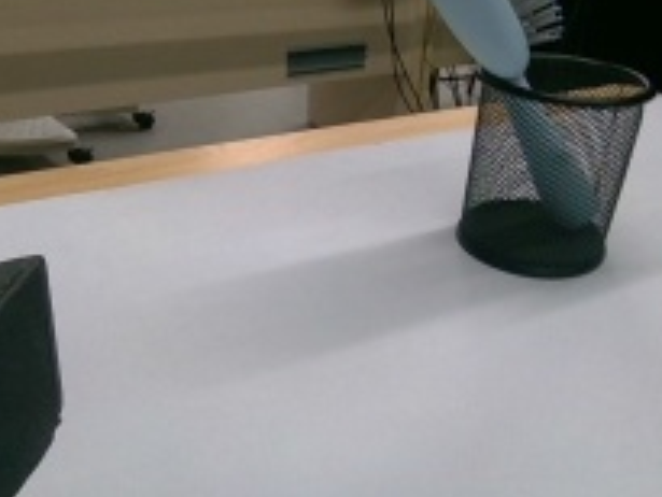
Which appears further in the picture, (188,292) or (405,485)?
(188,292)

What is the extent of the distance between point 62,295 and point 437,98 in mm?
1649

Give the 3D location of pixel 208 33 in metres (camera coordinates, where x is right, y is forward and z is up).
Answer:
(-0.267, 1.505, 0.466)

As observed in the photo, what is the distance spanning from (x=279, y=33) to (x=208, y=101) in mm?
955

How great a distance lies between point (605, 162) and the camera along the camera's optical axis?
0.348 m

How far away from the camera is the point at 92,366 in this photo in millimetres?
293

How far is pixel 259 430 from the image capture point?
0.872 feet

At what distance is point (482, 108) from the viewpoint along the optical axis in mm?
360

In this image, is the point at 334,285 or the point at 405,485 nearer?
the point at 405,485

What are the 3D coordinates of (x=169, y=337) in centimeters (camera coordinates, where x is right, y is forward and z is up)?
(-7.3, 31.4, -4.0)

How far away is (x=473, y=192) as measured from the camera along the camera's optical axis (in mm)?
385

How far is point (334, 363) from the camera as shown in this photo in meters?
0.304

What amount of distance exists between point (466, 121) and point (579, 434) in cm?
41.9

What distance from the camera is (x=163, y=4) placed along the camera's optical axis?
1.428m

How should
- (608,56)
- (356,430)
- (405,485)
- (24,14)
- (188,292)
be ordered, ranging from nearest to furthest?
(405,485) < (356,430) < (188,292) < (24,14) < (608,56)

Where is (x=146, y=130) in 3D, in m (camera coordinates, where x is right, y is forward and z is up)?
(-0.588, 2.213, 0.376)

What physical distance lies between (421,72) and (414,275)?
1.527 meters

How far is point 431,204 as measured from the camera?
17.54 inches

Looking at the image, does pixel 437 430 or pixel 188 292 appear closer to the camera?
pixel 437 430

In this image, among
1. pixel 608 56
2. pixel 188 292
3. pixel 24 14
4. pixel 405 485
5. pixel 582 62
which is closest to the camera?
pixel 405 485

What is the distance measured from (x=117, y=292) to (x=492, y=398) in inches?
7.27

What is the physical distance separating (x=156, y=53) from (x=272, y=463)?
136.4 cm

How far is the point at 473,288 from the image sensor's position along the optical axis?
0.362 meters
